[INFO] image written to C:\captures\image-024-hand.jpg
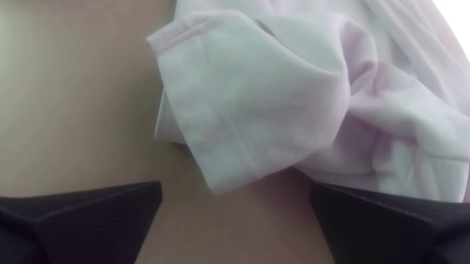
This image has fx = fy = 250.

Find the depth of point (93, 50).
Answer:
about 16.2 cm
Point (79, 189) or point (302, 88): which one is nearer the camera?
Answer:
point (302, 88)
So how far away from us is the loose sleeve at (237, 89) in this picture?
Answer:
about 9.9 cm
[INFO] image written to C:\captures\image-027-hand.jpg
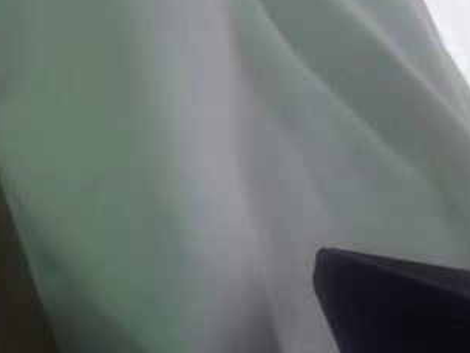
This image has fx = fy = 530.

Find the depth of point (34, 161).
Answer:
about 11.5 cm
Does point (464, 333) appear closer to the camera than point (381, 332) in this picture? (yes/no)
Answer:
yes
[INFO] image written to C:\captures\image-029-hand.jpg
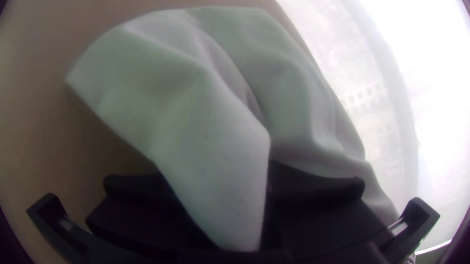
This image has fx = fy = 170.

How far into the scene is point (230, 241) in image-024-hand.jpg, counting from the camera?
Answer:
about 14.3 cm
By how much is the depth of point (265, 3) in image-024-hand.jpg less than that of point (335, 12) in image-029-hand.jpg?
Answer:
16.1 cm
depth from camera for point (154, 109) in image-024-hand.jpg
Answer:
about 15.8 cm
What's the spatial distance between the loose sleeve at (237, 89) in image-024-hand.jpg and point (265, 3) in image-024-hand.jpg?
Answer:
about 11.1 cm
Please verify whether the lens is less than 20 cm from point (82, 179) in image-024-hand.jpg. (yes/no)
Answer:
yes
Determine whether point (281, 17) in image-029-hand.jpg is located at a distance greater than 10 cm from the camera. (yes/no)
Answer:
yes
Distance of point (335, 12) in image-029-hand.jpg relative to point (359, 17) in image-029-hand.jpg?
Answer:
about 7.2 cm
